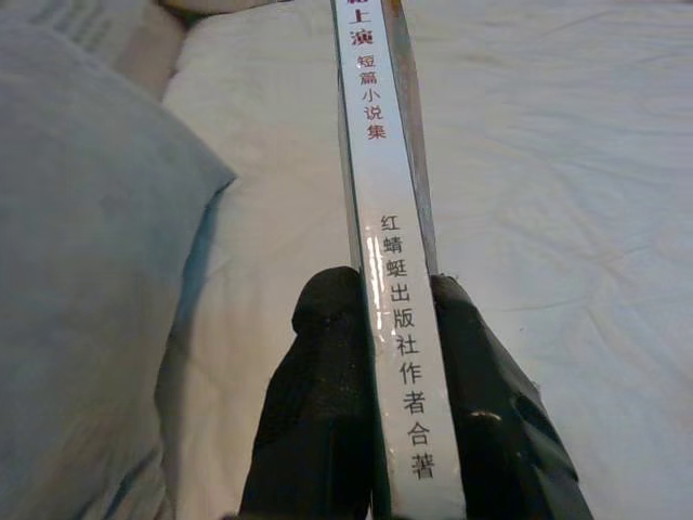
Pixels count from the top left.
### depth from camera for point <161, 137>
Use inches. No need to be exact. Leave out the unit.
14

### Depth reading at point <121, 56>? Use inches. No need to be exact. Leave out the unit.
26

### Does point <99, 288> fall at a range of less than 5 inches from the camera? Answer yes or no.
No.

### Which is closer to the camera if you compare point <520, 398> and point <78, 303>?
point <520, 398>

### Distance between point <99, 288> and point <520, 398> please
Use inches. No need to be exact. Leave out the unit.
9

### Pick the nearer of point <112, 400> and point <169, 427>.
point <112, 400>

